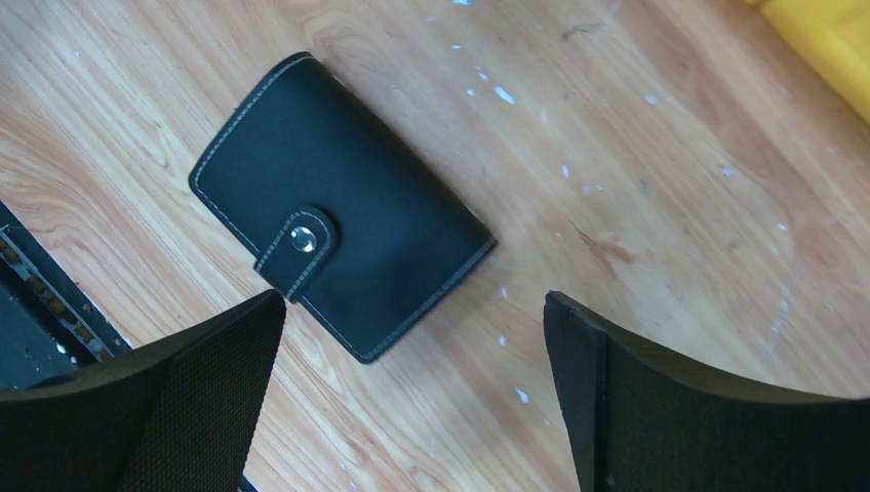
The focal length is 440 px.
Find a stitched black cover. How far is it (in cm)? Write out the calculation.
Position in the image: (306, 166)
Endpoints: (236, 112), (431, 308)
Apparent size = sqrt((431 - 236)**2 + (308 - 112)**2) = 276 px
Actual size ~ 10.3 cm
Distance = focal length * actual size / apparent size = 440 * 10.3 / 276 = 16.4 cm
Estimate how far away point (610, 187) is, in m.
0.171
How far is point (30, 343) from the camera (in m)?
0.225
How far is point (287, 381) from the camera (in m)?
0.206
